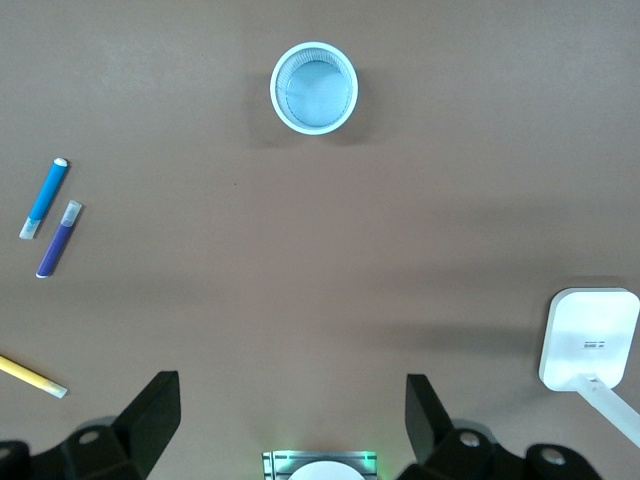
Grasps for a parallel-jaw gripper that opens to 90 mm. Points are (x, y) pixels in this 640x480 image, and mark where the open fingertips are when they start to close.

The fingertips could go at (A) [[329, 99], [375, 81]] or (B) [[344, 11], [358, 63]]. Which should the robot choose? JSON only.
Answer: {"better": "A", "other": "finger_hits_object"}

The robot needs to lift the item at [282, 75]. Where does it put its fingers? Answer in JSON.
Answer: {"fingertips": [[334, 77], [357, 61]]}

